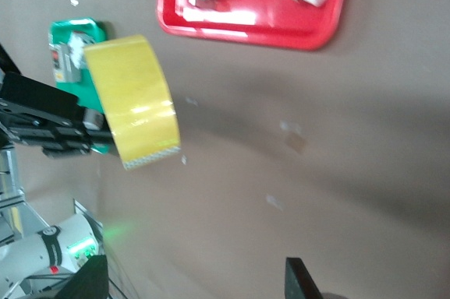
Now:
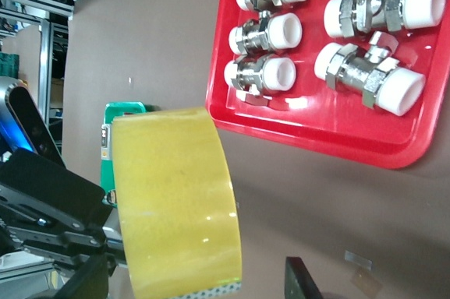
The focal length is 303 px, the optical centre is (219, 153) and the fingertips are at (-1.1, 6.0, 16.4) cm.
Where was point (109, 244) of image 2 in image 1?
[89, 133]
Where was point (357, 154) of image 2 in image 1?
[286, 42]
